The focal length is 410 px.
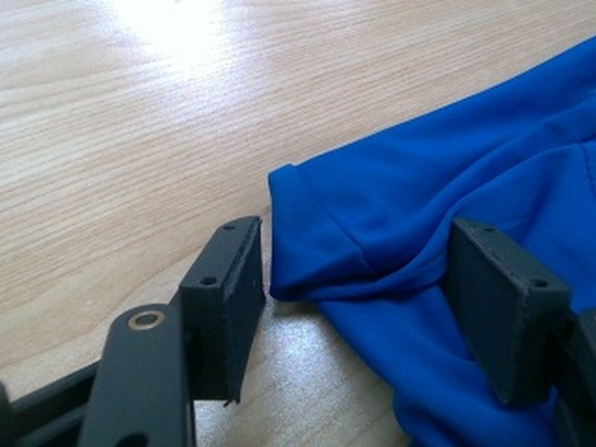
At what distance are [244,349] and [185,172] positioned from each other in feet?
0.239

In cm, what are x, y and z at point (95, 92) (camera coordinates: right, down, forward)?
(-7.5, -4.9, 15.5)

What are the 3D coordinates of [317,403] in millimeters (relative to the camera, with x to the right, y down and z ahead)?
(5, 43, 96)

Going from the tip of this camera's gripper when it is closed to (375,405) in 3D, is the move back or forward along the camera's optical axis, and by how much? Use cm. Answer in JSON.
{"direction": "back", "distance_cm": 2.1}

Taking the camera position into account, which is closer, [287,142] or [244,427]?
[244,427]

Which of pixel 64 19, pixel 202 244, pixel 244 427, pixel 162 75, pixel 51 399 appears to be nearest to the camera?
pixel 51 399

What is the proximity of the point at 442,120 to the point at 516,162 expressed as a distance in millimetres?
27

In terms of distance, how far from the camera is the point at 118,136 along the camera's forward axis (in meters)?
0.143

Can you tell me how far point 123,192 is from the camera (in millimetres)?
130

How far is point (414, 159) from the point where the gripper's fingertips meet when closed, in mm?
33

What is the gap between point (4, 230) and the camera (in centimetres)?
12.4

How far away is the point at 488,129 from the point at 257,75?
0.286ft

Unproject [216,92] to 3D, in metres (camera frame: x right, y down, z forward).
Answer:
(-0.030, -0.049, 0.153)

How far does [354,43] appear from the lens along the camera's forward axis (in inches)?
6.57

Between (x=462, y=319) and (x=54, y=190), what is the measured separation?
0.411 feet

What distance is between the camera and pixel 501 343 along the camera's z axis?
0.233 feet

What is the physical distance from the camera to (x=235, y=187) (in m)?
0.130

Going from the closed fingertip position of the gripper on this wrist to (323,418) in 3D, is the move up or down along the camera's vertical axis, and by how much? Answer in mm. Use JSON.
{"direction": "down", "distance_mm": 38}

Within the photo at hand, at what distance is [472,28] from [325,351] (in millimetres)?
152

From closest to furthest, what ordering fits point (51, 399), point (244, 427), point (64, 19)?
point (51, 399) < point (244, 427) < point (64, 19)

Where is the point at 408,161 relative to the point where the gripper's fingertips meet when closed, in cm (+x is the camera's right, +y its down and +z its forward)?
(1.7, -2.6, 0.4)

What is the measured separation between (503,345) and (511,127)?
89 millimetres

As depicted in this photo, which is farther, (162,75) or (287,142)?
(162,75)

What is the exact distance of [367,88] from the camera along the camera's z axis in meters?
0.152

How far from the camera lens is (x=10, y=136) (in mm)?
144

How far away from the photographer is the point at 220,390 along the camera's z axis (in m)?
0.072

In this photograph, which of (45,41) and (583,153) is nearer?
(583,153)
